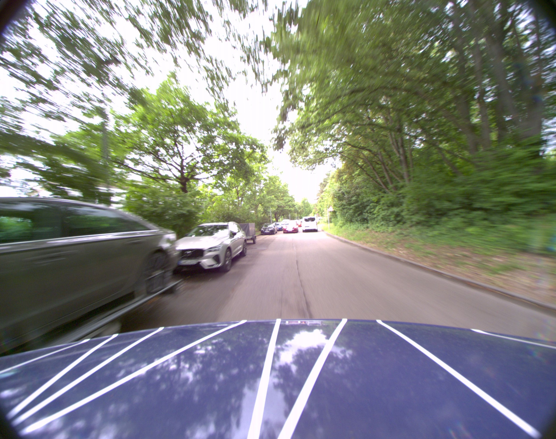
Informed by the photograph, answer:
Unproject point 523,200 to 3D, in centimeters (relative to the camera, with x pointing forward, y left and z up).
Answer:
(533, -668, 58)

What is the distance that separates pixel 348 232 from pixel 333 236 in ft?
4.94

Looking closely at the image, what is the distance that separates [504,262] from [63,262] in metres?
8.11

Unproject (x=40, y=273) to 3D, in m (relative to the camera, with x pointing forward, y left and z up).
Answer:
(1.68, 2.06, -0.44)

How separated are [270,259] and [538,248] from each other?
7715 millimetres

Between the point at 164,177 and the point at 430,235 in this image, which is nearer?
the point at 430,235

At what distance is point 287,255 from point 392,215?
6902 mm

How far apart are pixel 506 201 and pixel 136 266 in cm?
893

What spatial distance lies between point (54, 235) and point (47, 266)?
36cm

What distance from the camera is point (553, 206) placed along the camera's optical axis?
502 cm

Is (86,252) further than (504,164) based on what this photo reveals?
No

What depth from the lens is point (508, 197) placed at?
5735 mm

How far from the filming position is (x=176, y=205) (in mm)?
8501

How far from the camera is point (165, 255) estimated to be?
136 inches

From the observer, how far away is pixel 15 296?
1.51m

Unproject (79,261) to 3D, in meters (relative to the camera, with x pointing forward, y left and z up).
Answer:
(2.01, 2.06, -0.41)

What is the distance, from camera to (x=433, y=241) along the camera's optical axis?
763 centimetres

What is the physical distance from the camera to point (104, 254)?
232 centimetres

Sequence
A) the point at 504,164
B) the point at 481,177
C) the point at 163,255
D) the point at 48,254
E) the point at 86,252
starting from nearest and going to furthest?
the point at 48,254
the point at 86,252
the point at 163,255
the point at 504,164
the point at 481,177

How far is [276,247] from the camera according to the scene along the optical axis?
1287 centimetres

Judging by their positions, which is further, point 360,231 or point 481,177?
point 360,231

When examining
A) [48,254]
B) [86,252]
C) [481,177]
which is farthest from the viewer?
[481,177]

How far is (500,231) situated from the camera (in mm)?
5766
